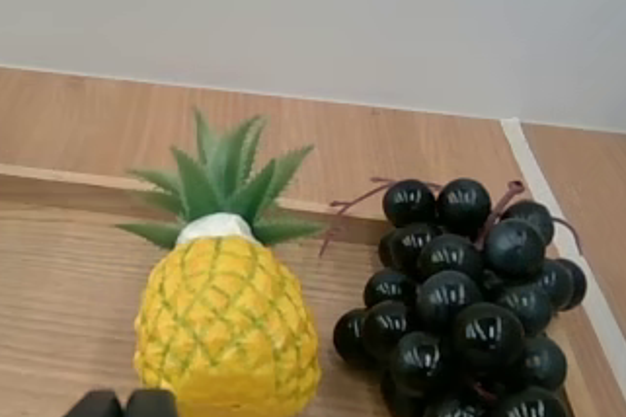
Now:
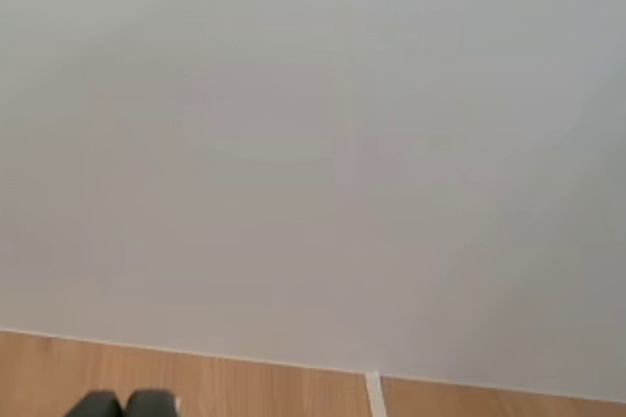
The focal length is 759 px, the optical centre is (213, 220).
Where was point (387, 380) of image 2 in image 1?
[530, 127]
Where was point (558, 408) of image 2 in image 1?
out of view
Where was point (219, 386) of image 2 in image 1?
[307, 128]
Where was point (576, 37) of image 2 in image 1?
out of view
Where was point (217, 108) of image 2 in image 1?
out of view
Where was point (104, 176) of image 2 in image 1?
out of view
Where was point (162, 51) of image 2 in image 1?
out of view
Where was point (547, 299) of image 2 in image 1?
out of view
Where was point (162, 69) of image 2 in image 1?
out of view
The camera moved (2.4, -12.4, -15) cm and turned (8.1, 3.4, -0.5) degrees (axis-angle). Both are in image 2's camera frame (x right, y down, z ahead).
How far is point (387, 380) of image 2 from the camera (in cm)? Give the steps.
In image 1: (530, 127)
Lens distortion: small
Without the rotation = (530, 127) rotated by (-8.1, -3.4, 0.5) degrees = (477, 238)
Disparity in y = 238 - 380 = -142 px
Pixels from centre = 238 - 220 = 18 px
Depth = (focal length · move down - pixels from centre · move ahead) / disparity = (759 · (-12.4) - 18 · (-15)) / (-142) = (-9411.6 - (-270)) / (-142) = -9141.6 / (-142) = 64.4 cm
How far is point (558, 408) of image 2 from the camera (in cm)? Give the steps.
In image 1: out of view, so can't triangulate
Estimated depth ≈ 62.7 cm
